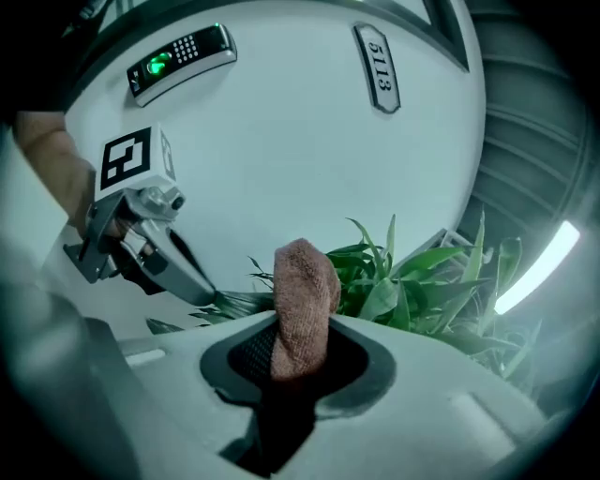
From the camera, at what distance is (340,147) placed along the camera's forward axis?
287 millimetres

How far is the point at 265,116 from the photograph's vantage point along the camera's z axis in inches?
8.16

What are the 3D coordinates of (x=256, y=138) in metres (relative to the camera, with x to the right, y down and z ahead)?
(-0.085, -0.189, 0.223)

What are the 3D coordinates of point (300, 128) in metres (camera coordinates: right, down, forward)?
(-0.003, -0.221, 0.239)

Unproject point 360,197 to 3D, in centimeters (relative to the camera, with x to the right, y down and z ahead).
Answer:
(16.9, -12.4, 38.4)

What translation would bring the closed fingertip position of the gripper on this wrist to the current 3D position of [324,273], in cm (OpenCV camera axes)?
(2.2, -3.1, -1.7)

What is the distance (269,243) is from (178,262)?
262mm

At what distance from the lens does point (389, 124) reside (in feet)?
0.943

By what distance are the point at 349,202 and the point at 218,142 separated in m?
0.340

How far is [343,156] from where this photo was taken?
0.985ft

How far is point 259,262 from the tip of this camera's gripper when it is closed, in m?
0.294

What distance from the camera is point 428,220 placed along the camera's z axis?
676 mm

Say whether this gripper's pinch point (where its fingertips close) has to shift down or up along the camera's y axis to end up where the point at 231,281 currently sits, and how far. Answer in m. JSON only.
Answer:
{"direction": "down", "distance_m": 0.069}

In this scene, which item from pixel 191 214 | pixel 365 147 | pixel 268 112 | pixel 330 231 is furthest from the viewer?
pixel 330 231

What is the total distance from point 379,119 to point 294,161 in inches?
10.27

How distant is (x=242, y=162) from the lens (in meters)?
0.238

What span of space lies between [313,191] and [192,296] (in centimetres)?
30.3

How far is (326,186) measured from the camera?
1.078 ft

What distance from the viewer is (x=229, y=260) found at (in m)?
0.340

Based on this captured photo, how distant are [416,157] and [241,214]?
0.601 meters

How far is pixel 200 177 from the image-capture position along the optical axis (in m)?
0.221

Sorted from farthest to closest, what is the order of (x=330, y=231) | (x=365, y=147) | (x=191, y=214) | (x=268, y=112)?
(x=330, y=231)
(x=365, y=147)
(x=191, y=214)
(x=268, y=112)

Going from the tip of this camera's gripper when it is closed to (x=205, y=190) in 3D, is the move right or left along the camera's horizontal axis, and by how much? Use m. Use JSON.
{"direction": "left", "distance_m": 0.181}

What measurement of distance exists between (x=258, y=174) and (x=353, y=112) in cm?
26.3

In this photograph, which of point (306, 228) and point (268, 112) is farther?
point (306, 228)

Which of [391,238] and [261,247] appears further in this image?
[261,247]

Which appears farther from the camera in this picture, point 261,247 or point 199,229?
point 261,247
